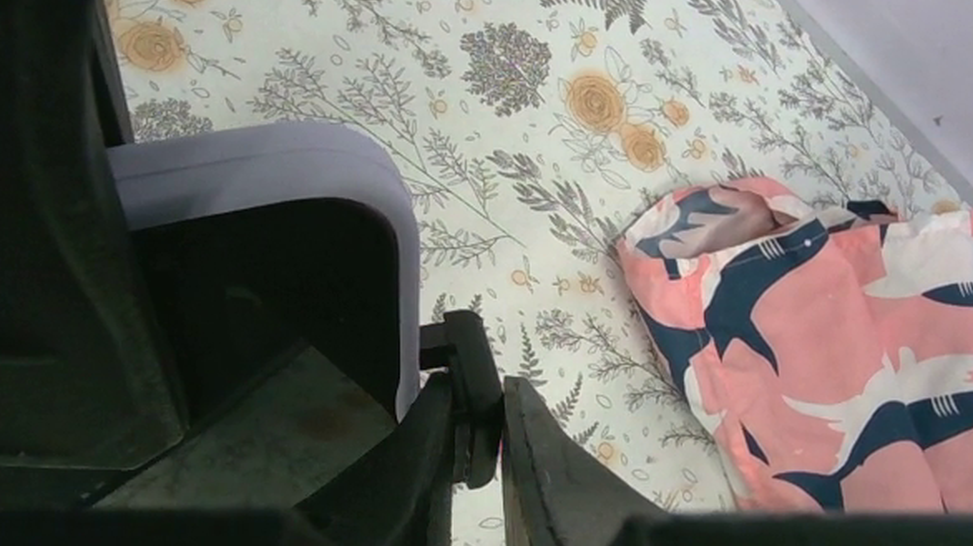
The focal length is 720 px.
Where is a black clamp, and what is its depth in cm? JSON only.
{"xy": [457, 354], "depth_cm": 13.7}
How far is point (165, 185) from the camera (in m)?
0.08
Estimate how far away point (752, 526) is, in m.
0.03
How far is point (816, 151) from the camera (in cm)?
49.5
